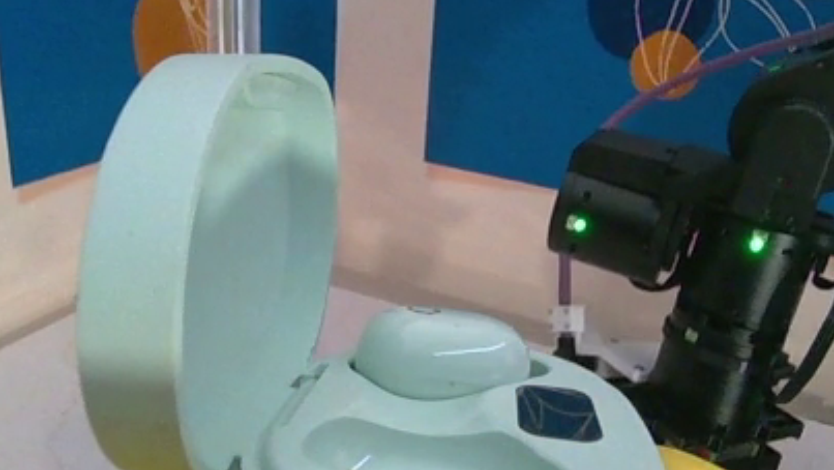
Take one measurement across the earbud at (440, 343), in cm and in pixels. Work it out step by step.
True span ≈ 1.0 cm
Opposite edges: (440, 311), (440, 398)
Span in the image = 398 - 311 = 87 px
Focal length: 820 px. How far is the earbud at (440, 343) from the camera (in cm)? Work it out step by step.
Distance = focal length * true span / span in the image = 820 * 1.0 / 87 = 9.4 cm
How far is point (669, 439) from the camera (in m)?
0.394
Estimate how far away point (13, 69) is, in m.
0.671
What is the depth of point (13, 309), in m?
0.716
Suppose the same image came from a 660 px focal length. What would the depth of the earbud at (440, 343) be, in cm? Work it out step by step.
Distance = focal length * true span / span in the image = 660 * 1.0 / 87 = 7.6 cm
